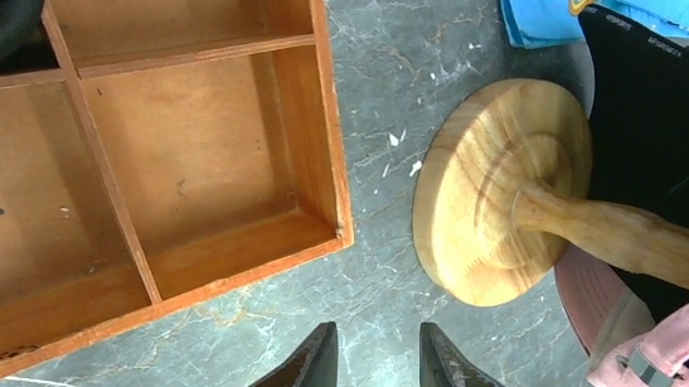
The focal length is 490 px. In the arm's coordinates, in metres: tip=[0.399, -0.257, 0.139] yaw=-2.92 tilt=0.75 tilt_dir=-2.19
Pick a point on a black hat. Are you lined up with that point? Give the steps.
Black hat: pixel (641, 130)
Where the gripper would land if lowered straight down: (265, 246)
Offset right in the picture ≈ 0.231 m
Offset up in the picture ≈ 0.034 m
Picture right, in the arm's axes = (cos(yaw), sin(yaw)) = (cos(-2.92), sin(-2.92)) = (-0.976, -0.220)
Picture up, in the arm's axes = (-sin(yaw), cos(yaw)) = (0.220, -0.976)
Move = offset right × picture right + offset up × picture up = 0.231 × (-0.976, -0.220) + 0.034 × (0.220, -0.976) = (-0.218, -0.084) m
New position = tip + move = (0.399, -0.257) + (-0.218, -0.084) = (0.181, -0.341) m
Distance to move = √((-0.218)² + (-0.084)²) = 0.234 m
Lined up (within 0.02 m)? 0.234 ≥ 0.02, so no
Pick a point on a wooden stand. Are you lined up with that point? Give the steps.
Wooden stand: pixel (496, 190)
Where the gripper would land if lowered straight down: (265, 246)
Offset right in the picture ≈ 0.154 m
Offset up in the picture ≈ -0.001 m
Picture right, in the arm's axes = (cos(yaw), sin(yaw)) = (cos(-2.92), sin(-2.92)) = (-0.976, -0.220)
Picture up, in the arm's axes = (-sin(yaw), cos(yaw)) = (0.220, -0.976)
Move = offset right × picture right + offset up × picture up = 0.154 × (-0.976, -0.220) + (-0.001) × (0.220, -0.976) = (-0.151, -0.033) m
New position = tip + move = (0.399, -0.257) + (-0.151, -0.033) = (0.248, -0.290) m
Distance to move = √((-0.151)² + (-0.033)²) = 0.155 m
Lined up (within 0.02 m)? 0.155 ≥ 0.02, so no
